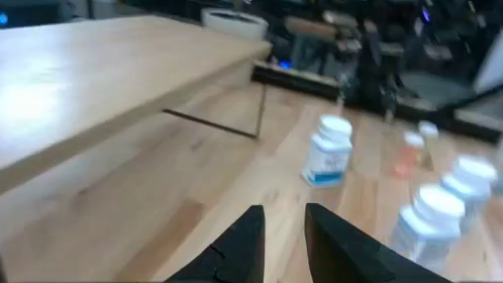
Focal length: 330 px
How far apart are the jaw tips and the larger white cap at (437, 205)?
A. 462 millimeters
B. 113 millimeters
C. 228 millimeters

C

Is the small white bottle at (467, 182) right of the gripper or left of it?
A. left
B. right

B

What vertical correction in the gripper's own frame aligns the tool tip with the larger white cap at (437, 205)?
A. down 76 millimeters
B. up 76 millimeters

A

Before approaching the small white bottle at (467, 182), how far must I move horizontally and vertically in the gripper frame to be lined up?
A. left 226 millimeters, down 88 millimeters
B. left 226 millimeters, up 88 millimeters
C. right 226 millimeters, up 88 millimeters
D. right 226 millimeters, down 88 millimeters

D

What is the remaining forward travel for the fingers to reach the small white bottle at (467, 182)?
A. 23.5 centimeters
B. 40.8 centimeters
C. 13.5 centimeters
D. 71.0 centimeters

A

